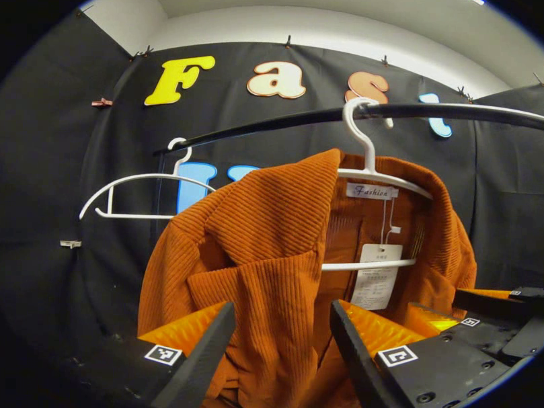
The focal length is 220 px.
The paper tag at column 376, row 274 lies at roughly 20 centimeters from the camera.
In camera coordinates, the rust-orange ribbed jacket at column 264, row 249 has a depth of 16 centimeters.
The distance from the camera to point column 317, row 304 is 20 centimeters.
